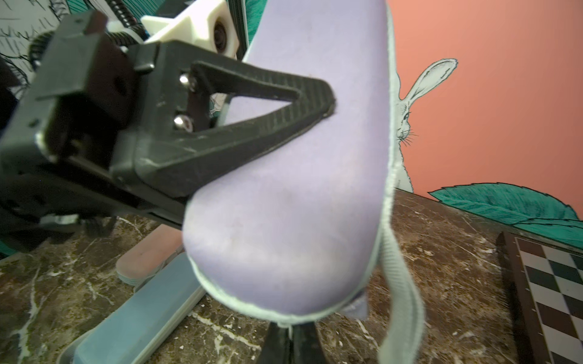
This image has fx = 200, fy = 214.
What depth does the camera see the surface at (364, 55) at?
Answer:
Estimated at 98 mm.
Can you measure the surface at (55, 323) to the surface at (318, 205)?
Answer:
roughly 463 mm
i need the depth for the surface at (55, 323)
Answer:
Somewhere near 303 mm.
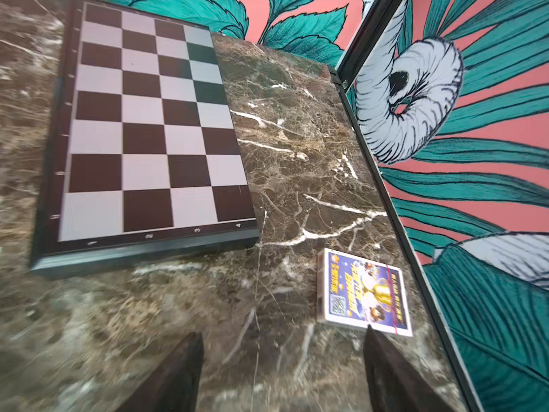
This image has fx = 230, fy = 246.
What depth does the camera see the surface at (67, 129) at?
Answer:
Estimated at 174 mm.
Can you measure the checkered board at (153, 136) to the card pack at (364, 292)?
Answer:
roughly 223 mm
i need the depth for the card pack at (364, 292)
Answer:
Somewhere near 207 mm.
